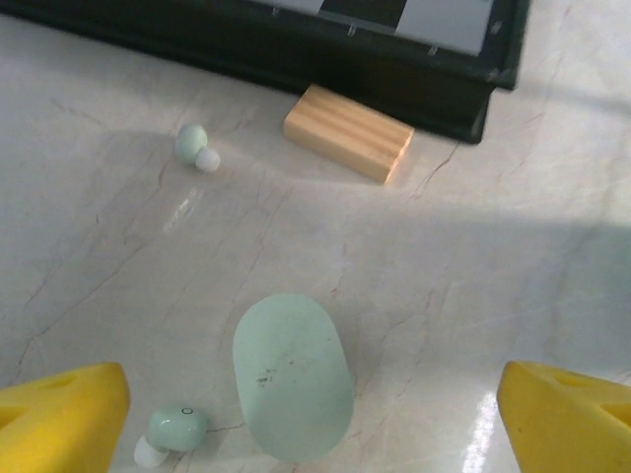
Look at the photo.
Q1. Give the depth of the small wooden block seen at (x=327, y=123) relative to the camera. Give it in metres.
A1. 0.195m

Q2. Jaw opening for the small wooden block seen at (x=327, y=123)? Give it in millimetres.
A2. 32mm

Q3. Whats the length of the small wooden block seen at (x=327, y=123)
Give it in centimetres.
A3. 5.9cm

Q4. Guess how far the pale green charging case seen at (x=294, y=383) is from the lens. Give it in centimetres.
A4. 13.7cm

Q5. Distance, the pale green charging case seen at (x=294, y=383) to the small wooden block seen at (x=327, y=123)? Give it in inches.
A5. 4.9in

